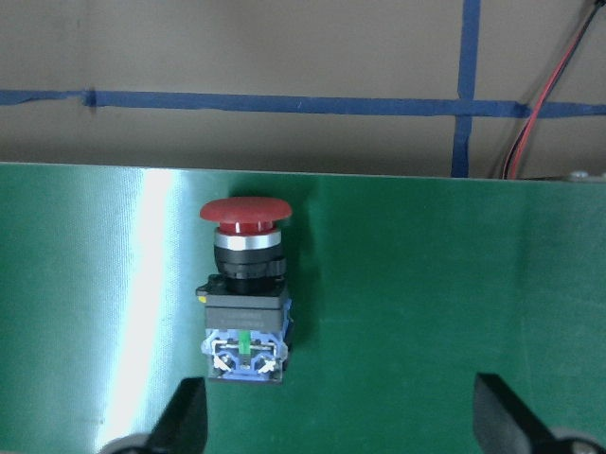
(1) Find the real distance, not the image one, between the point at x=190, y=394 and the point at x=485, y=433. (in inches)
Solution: 3.6
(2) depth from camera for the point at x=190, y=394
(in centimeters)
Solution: 13.2
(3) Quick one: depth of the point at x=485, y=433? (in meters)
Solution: 0.136
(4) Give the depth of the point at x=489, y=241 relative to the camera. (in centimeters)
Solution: 20.2
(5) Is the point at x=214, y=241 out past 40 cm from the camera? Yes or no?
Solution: No.
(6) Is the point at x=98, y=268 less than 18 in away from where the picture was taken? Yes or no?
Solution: Yes.
